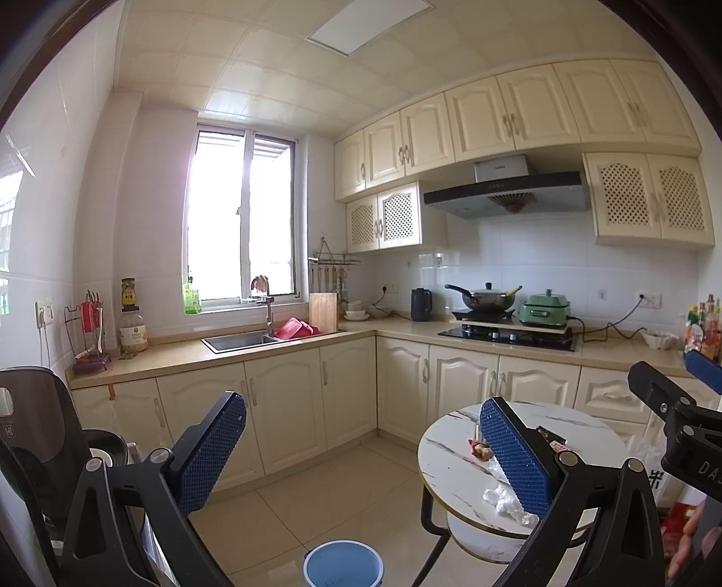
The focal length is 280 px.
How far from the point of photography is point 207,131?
1.531 m

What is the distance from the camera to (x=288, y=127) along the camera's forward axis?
1.861 m

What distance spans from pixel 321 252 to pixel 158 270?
1.209 m

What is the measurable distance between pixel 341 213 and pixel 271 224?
0.593 metres

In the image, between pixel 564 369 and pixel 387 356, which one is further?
pixel 387 356

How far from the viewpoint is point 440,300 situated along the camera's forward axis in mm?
2056

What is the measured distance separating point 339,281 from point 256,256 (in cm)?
68.0

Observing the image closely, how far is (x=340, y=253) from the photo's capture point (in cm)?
227.2

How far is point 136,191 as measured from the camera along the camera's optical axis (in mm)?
1178

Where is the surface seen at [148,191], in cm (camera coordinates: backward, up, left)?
(-123.7, 76.6, 127.4)

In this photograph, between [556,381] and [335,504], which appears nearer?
[556,381]

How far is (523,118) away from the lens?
1.008m

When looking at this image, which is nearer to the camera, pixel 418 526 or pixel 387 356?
pixel 418 526

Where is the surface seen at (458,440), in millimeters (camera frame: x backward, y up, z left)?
(-634, -299, -239)

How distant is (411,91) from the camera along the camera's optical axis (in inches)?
55.73

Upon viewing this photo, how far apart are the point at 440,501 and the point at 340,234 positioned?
6.923ft

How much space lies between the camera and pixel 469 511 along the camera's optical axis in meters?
0.388

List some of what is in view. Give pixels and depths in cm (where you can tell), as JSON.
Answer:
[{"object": "dark chair", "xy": [40, 433]}, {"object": "table", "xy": [451, 451], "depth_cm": 58.6}]
